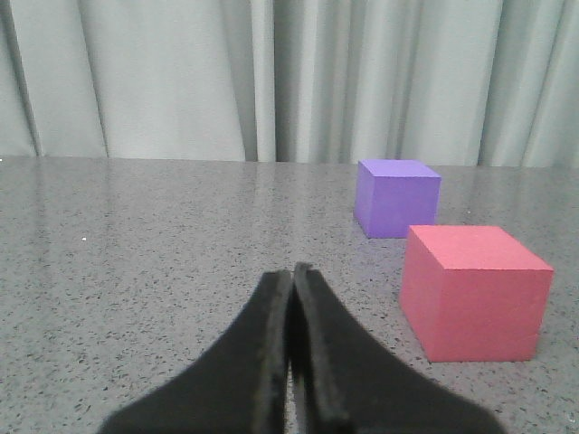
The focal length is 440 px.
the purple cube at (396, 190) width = 7.9 centimeters
